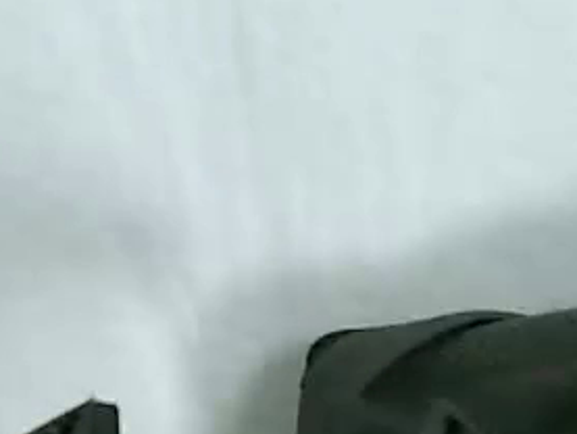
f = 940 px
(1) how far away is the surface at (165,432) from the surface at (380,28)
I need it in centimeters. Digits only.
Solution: 8.2
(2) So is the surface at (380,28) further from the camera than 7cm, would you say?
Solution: yes
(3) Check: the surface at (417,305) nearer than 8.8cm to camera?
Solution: no
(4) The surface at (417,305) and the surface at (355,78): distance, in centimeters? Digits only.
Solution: 4.2
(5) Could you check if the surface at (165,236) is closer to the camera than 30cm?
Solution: yes
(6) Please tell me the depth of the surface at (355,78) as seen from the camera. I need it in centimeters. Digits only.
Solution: 16.2
